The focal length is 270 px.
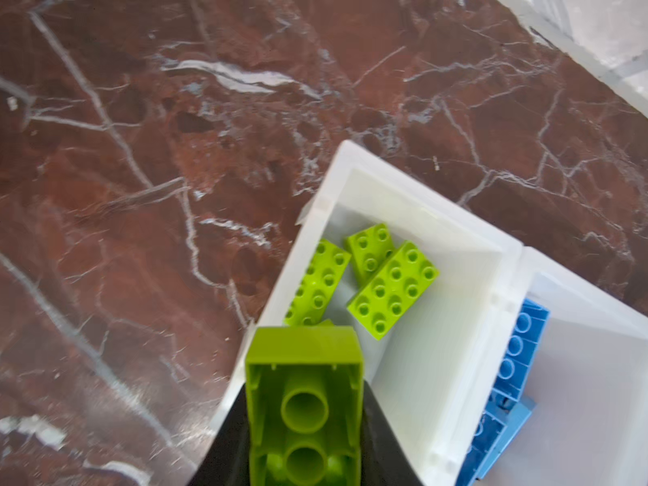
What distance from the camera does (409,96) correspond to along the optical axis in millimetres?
240

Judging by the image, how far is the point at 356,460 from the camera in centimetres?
7.5

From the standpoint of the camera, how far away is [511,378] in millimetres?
200

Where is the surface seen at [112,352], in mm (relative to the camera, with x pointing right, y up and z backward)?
(-154, -74, -187)

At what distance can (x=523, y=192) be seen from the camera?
10.32 inches

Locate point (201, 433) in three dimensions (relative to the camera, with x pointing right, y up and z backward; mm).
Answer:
(-92, -134, -199)

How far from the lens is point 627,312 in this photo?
0.592 ft

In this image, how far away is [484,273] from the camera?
0.553 feet

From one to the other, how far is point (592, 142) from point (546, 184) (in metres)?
0.065

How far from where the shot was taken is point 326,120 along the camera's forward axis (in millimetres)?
224

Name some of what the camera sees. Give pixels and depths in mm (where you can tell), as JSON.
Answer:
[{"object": "lime green lego", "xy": [303, 404]}, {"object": "green container", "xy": [436, 227], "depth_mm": 176}]

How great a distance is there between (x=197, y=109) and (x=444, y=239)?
201mm

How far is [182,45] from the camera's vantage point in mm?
201

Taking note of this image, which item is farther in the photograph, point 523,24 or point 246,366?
point 523,24

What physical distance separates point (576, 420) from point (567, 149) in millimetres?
218

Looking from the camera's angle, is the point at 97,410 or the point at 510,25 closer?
the point at 97,410

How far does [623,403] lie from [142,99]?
0.376 m

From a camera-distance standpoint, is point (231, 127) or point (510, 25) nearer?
point (231, 127)
